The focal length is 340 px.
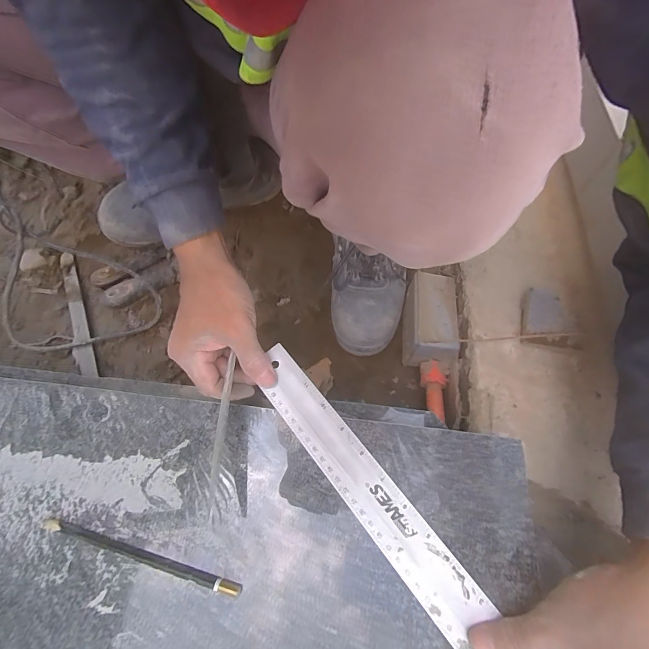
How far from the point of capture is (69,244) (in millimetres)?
575

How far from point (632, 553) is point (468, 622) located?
0.378ft

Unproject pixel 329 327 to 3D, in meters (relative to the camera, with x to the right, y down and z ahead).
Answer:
(0.007, 0.004, 0.523)

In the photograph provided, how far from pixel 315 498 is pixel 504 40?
11.40 inches

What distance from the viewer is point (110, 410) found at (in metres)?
0.305

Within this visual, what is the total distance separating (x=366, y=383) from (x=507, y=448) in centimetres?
22.4

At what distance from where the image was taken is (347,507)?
0.269 meters

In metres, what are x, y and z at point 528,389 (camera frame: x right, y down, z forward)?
(0.229, 0.073, 0.379)

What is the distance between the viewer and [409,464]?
28.2 cm

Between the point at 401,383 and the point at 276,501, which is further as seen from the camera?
the point at 401,383

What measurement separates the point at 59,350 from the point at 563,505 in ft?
2.041

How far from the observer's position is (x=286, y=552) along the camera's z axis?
0.257m

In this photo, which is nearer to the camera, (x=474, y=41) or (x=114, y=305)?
(x=474, y=41)

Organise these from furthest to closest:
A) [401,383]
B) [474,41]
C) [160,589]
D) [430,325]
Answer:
[401,383] → [430,325] → [160,589] → [474,41]

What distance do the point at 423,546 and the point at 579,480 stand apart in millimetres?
200

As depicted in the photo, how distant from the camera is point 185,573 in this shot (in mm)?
248

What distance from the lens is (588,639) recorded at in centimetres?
19.5

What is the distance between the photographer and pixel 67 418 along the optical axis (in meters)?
0.303

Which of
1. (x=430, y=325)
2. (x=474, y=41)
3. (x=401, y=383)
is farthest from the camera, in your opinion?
(x=401, y=383)

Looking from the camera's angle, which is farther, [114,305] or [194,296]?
[114,305]

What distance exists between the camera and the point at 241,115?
0.356 m

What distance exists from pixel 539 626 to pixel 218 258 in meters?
0.341

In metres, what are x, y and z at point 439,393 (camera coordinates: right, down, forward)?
(0.151, 0.091, 0.445)
